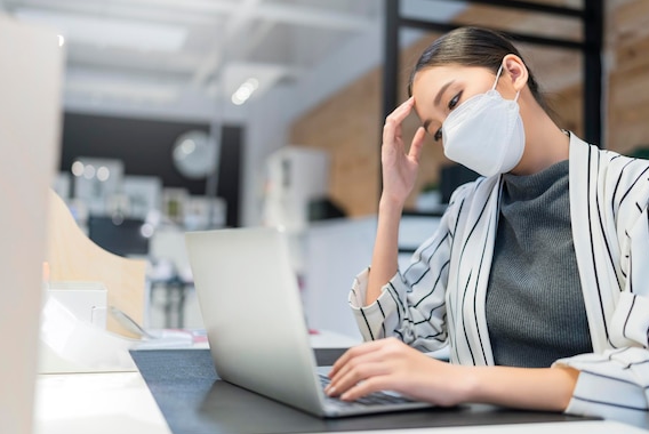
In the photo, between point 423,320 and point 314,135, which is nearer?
point 423,320

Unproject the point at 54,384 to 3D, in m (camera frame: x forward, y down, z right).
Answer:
(0.93, 0.21, -0.35)

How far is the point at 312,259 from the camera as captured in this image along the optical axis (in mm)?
6826

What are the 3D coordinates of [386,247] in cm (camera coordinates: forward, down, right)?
(130, 5, 11)

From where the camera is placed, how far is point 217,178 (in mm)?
9242

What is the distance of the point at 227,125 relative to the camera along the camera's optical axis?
938cm

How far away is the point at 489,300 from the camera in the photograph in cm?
116

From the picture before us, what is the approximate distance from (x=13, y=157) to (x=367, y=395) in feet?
1.57

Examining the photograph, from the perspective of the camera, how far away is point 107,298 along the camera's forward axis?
4.14ft

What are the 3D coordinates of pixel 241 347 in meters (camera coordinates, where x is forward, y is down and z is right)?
(0.84, 0.15, -0.10)

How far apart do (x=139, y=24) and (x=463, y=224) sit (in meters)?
5.10

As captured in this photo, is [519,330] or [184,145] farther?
[184,145]

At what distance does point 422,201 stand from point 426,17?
1.48 m

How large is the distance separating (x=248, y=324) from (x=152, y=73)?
8461 millimetres

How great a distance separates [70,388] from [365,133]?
598 centimetres

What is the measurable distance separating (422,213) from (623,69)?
4.10 ft

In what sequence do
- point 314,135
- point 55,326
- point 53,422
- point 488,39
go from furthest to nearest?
point 314,135
point 488,39
point 55,326
point 53,422

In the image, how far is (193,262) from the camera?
921 millimetres

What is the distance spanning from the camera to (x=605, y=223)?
3.30 ft

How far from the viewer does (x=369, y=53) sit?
6601 millimetres

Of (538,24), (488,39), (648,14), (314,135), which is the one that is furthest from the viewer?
(314,135)

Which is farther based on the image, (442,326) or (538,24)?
(538,24)

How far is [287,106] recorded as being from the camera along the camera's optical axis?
944 centimetres
